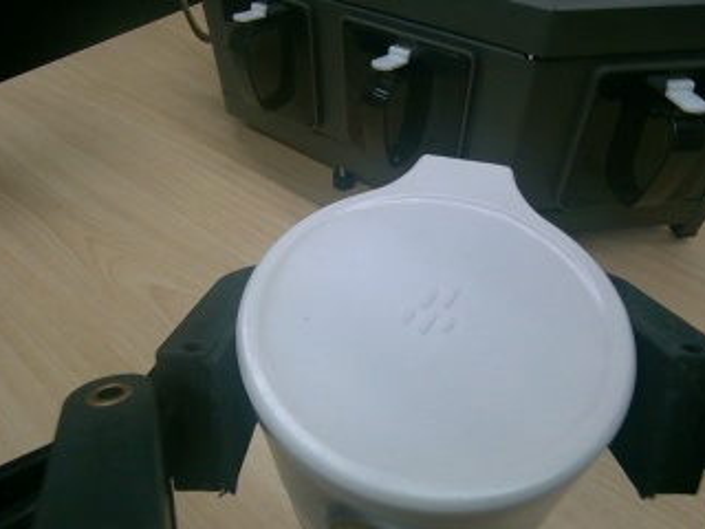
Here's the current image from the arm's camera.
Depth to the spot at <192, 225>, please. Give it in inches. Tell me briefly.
About 15.4in from the camera.

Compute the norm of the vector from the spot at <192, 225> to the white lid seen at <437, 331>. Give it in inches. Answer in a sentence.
My estimate is 13.8in.

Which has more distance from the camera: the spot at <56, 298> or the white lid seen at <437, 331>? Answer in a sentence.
The spot at <56, 298> is further away.

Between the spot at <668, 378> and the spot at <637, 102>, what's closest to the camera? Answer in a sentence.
That's the spot at <668, 378>.

